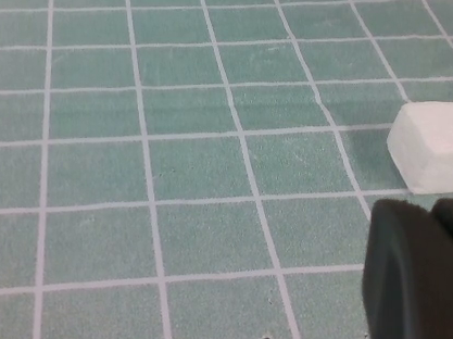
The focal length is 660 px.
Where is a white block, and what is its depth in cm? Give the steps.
Position in the image: (439, 147)
Endpoints: (441, 102), (441, 192)
Size in the image = 192 - 102 = 90 px
Physical size ~ 4.2 cm
Depth = focal length * physical size / size in the image = 660 * 4.2 / 90 = 30.8 cm
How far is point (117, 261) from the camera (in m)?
0.270
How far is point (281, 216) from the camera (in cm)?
28.9
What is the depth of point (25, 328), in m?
0.247
